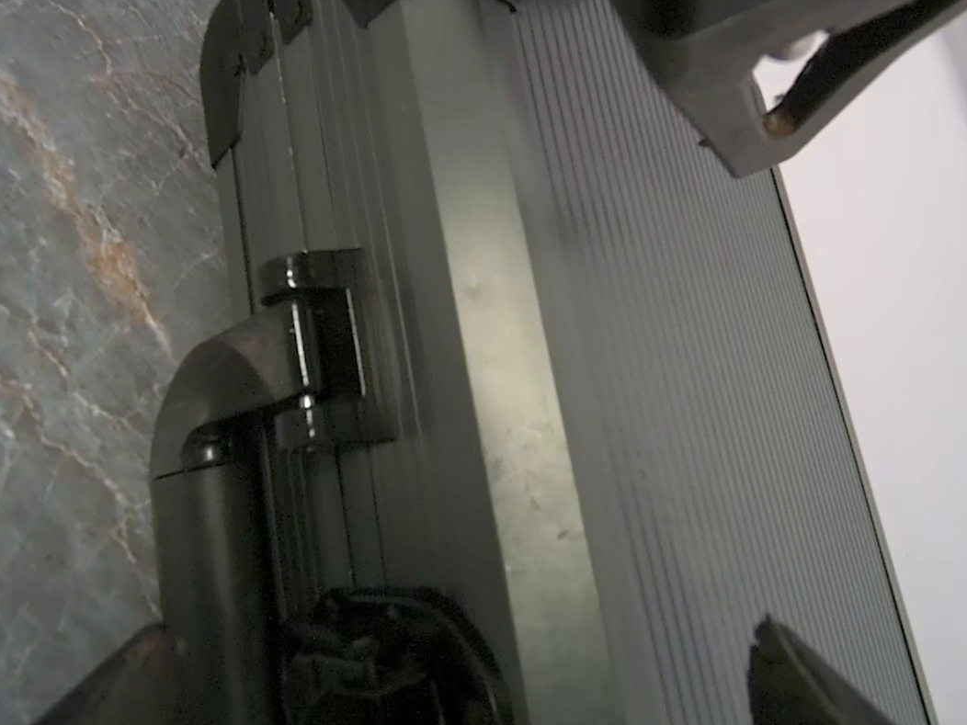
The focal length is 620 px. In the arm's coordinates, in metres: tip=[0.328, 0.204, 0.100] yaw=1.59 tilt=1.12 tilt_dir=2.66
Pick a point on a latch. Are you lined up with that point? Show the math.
Latch: pixel (392, 711)
Going straight down, the gripper lands at: (443, 667)
Gap right in the image ~ -0.001 m
Gap up in the image ~ -0.007 m
Image right, in the arm's axes = (cos(yaw), sin(yaw)) = (cos(1.59), sin(1.59)) = (-0.019, 1.000)
Image up, in the arm's axes = (-sin(yaw), cos(yaw)) = (-1.000, -0.019)
Move = gap right * image right + gap up * image up = -0.001 * (-0.019, 1.000) + (-0.007) * (-1.000, -0.019) = (0.007, -0.001) m
Target = tip + move = (0.328, 0.204) + (0.007, -0.001) = (0.335, 0.203) m
Length of the move = sqrt(0.007**2 + (-0.001)**2) = 0.007 m
Lined up (within 0.02 m)? 0.007 < 0.02, so yes
